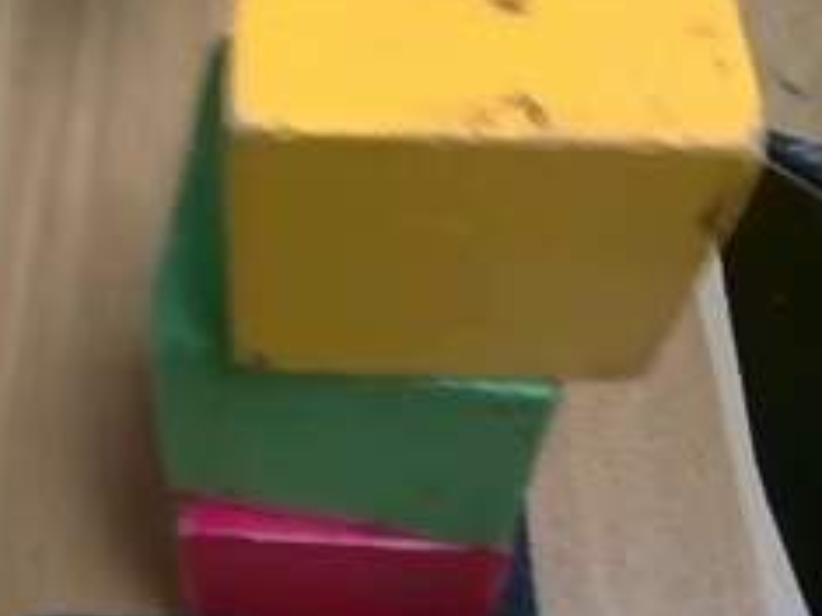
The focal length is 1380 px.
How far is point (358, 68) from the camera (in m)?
0.10
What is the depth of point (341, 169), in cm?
10.5
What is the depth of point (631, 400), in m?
0.21
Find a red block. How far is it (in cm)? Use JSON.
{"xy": [285, 575], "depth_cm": 16.7}
